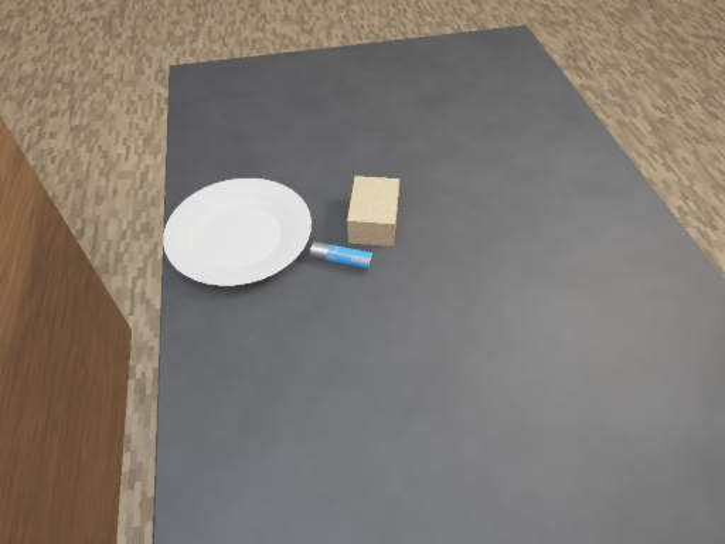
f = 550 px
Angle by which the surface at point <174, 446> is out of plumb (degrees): 90°
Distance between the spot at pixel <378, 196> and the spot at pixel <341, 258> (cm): 8 cm
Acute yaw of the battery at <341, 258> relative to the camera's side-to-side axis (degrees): 15°
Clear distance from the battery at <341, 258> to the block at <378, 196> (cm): 2 cm
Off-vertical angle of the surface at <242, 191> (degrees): 68°
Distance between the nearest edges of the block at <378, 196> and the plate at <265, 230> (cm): 4 cm
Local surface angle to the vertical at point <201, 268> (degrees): 67°
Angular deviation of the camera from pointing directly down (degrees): 39°
